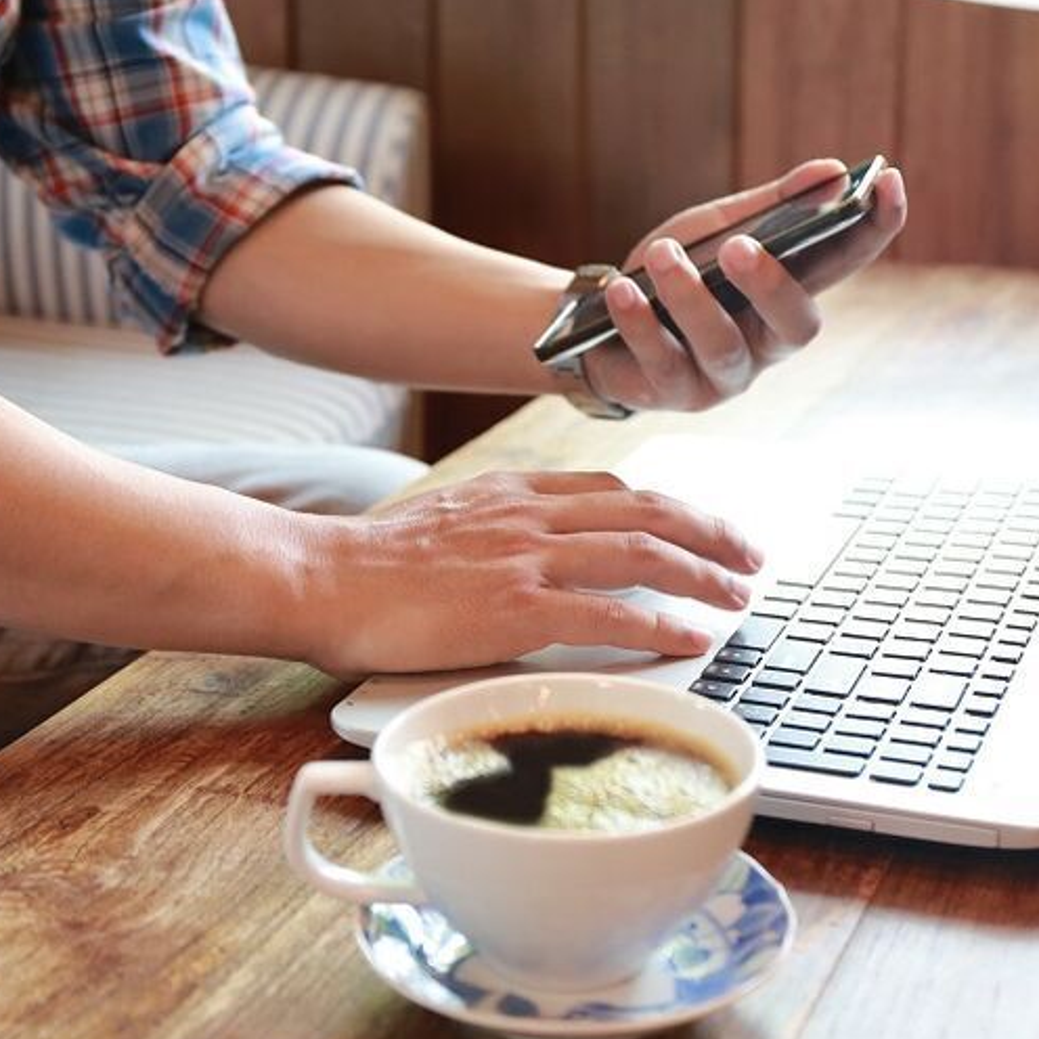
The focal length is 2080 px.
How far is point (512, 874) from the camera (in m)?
0.595
